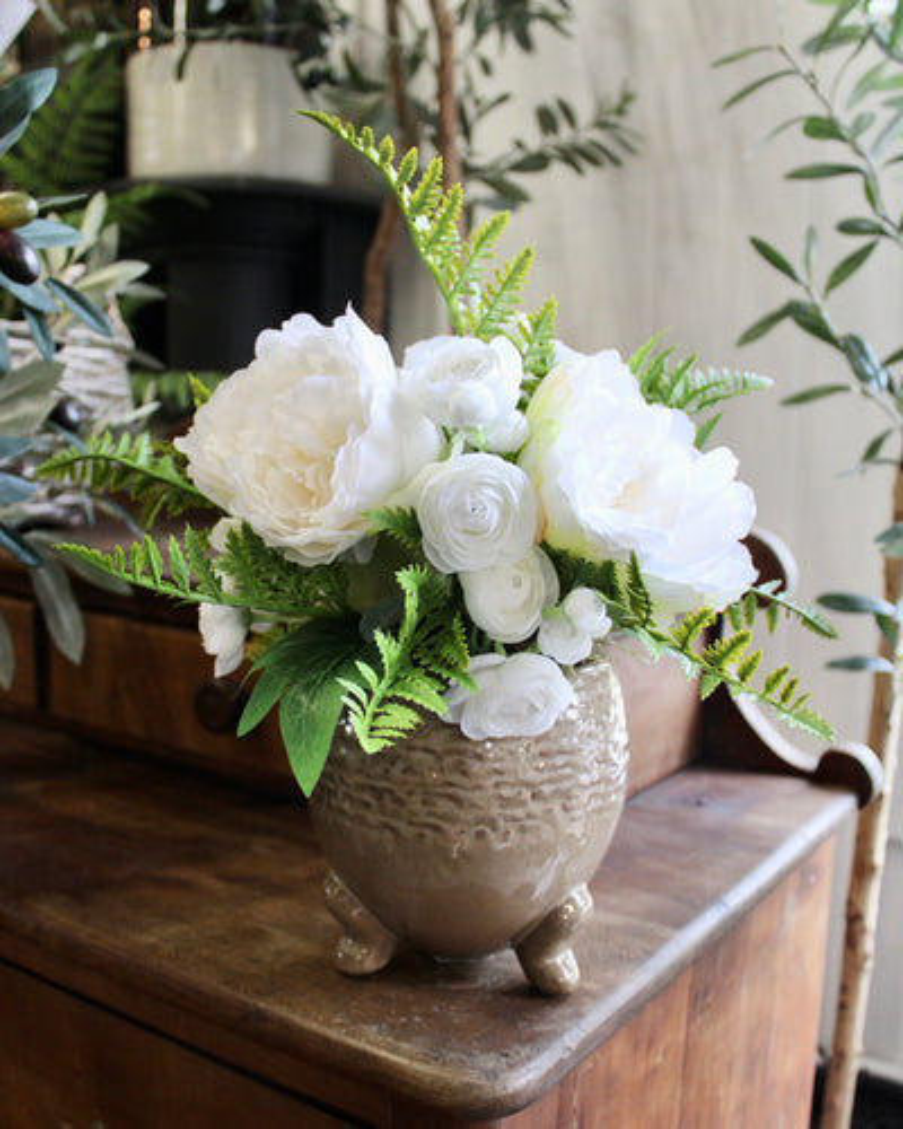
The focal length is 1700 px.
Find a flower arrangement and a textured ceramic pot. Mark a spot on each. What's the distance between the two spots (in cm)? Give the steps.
Flower arrangement: pixel (450, 513), depth ~ 74.2 cm
Textured ceramic pot: pixel (475, 836), depth ~ 78.4 cm
Gap across the image ~ 14.8 cm
Depth gap = 78.4 - 74.2 = 4.2 cm
Total distance = sqrt(gap across the image**2 + depth gap**2) = sqrt(14.8**2 + 4.2**2) = 15.4 cm
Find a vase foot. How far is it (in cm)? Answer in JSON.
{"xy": [556, 947], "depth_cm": 84.3}
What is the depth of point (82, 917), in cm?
94.5
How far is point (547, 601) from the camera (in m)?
0.780
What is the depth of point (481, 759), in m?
0.782
